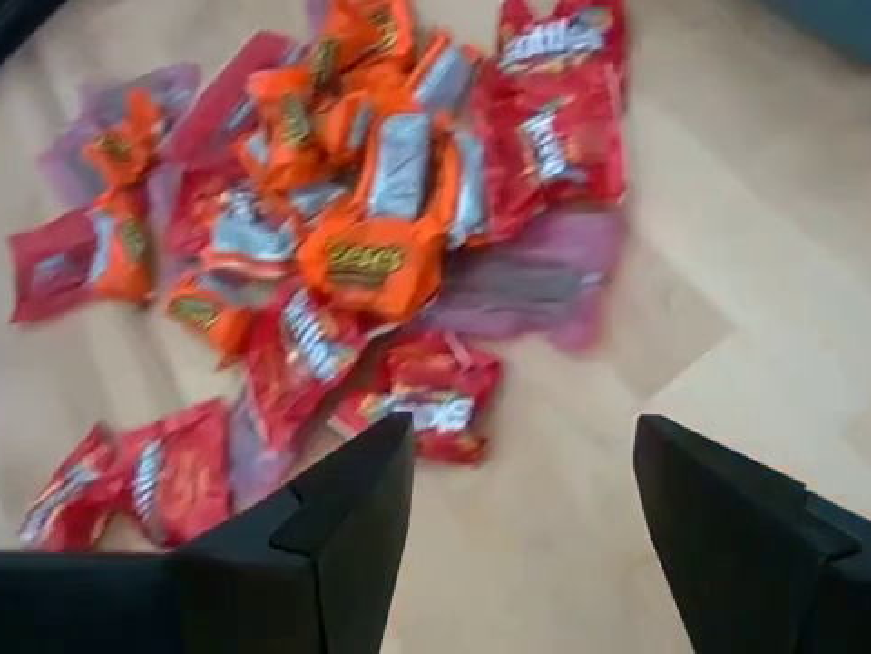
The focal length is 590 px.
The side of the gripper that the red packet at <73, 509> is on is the left.
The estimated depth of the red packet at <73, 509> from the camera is 30 centimeters.
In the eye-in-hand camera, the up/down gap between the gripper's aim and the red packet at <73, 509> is 14 centimeters down.
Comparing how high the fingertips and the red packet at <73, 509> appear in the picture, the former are higher.
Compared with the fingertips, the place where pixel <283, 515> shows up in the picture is lower.
